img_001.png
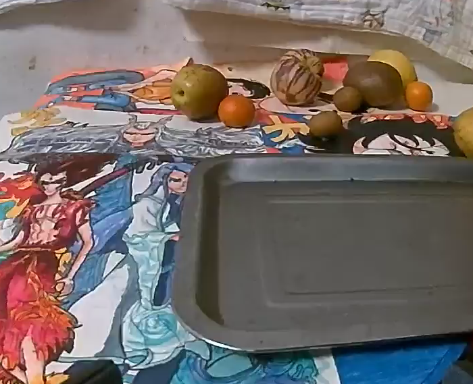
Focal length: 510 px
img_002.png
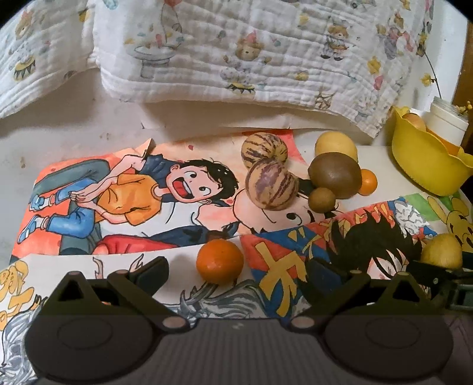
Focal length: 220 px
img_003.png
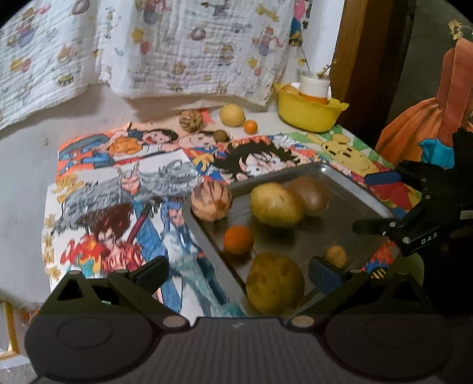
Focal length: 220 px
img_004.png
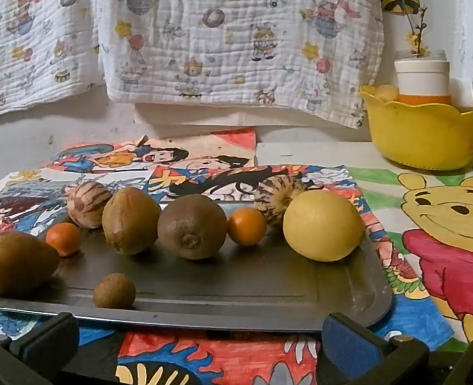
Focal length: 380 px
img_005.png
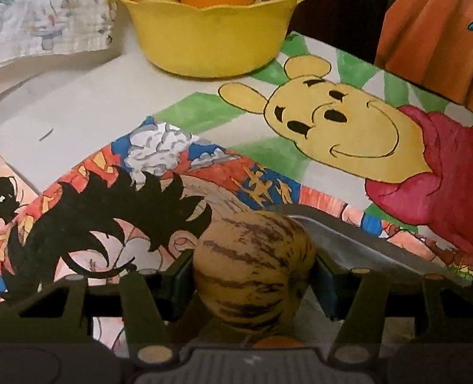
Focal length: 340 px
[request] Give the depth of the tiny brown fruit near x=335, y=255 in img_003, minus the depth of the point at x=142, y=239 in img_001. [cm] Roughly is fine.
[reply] -8 centimetres
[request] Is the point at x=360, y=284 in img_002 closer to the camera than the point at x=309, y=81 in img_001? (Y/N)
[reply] Y
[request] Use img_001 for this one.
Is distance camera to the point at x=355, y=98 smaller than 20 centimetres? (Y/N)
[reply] N
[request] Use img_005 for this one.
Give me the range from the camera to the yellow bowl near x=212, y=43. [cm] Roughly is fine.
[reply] 30 centimetres
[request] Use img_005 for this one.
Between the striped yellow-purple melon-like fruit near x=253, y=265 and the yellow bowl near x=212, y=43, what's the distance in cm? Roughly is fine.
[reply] 24 centimetres
